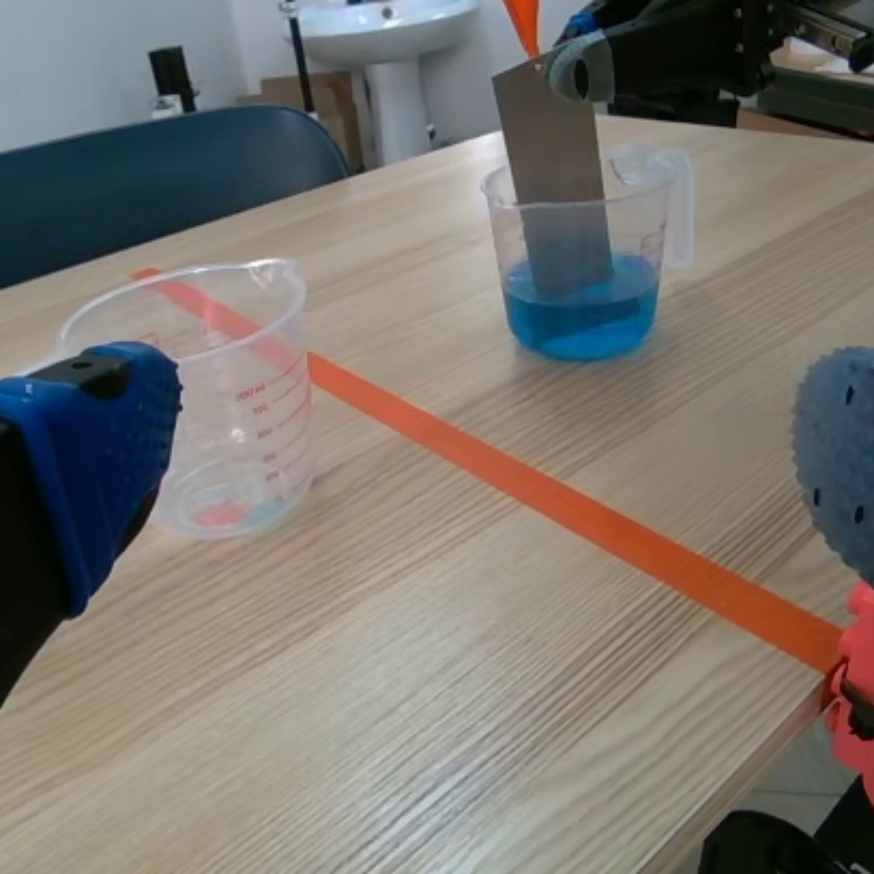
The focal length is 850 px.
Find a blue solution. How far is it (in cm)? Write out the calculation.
Pixel: (602, 321)
Endpoints: (508, 314), (656, 304)
Apparent size = sqrt((656 - 508)^2 + (314 - 304)^2) = 148 px
Physical size ≈ 7.4 cm
Distance = focal length * physical size / apparent size = 850 * 7.4 / 148 = 42.5 cm
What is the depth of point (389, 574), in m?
0.305
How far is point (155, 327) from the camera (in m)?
0.351
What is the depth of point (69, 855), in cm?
22.1
